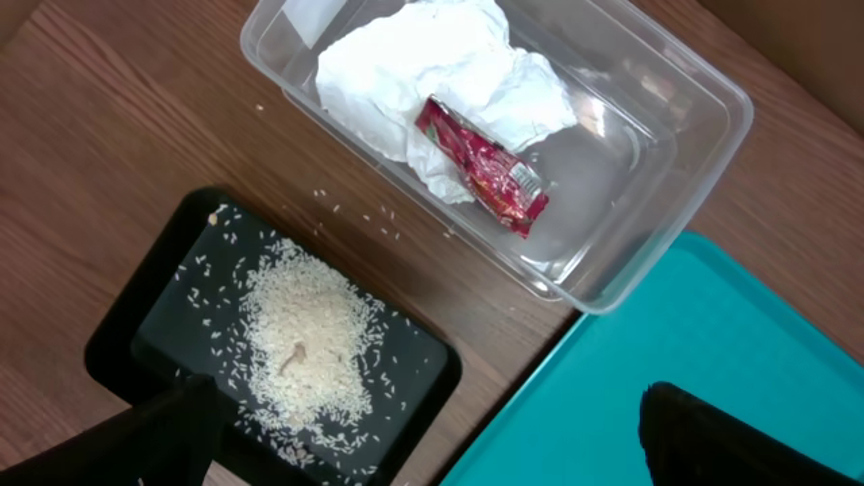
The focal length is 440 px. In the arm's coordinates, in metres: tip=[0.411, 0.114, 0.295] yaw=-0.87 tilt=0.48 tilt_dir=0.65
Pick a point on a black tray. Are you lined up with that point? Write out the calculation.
Black tray: at (151, 343)
Where the gripper would land: (423, 290)
Offset right in the picture ≈ -0.244 m
Offset up in the picture ≈ -0.052 m
Picture right, in the arm's axes = (cos(yaw), sin(yaw)) = (cos(-0.87), sin(-0.87)) = (0.645, -0.764)
Picture up, in the arm's axes = (-sin(yaw), cos(yaw)) = (0.764, 0.645)
Move = offset right × picture right + offset up × picture up = -0.244 × (0.645, -0.764) + (-0.052) × (0.764, 0.645) = (-0.197, 0.153) m
Goal = tip + move = (0.411, 0.114) + (-0.197, 0.153) = (0.214, 0.267) m
Distance to move = √((-0.197)² + 0.153²) = 0.249 m
Lined up (within 0.02 m)? 0.249 ≥ 0.02, so no
